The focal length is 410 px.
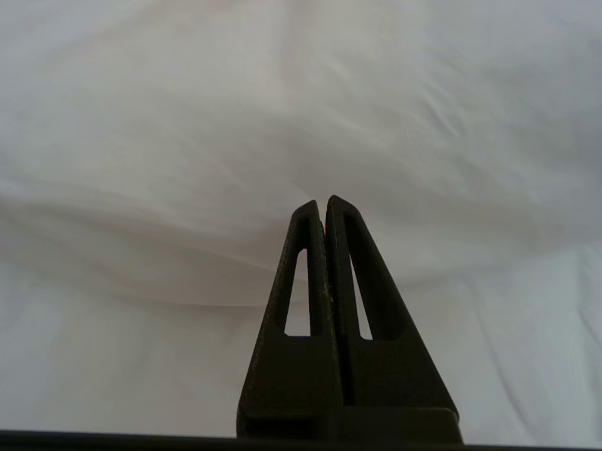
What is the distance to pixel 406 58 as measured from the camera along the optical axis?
13.8 cm

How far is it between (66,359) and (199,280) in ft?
0.33

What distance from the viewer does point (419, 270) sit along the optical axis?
17.6cm

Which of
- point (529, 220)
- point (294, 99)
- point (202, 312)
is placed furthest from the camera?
point (202, 312)

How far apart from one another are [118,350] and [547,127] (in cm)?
22.2

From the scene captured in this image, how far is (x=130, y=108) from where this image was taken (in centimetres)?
13.8

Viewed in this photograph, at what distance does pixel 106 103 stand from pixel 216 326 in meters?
0.12

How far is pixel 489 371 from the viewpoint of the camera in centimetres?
18.5

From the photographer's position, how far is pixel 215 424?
0.618 ft

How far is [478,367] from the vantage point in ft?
0.61

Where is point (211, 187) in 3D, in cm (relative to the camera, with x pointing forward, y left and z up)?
(14.2, 3.1, 1.3)

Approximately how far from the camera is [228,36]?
0.466 feet

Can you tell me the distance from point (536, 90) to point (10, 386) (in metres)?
0.28

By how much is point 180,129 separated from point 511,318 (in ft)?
0.56

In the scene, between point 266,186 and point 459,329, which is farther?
point 459,329

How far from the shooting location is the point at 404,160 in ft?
0.47

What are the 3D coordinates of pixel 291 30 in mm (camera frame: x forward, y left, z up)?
(141, 3, 68)

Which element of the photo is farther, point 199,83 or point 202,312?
point 202,312

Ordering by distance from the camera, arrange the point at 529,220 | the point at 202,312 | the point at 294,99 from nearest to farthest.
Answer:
1. the point at 294,99
2. the point at 529,220
3. the point at 202,312

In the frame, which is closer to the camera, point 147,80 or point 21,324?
point 147,80

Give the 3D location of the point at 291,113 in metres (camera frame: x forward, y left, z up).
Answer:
(0.135, 0.003, 0.037)

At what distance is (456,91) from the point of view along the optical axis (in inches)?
5.53
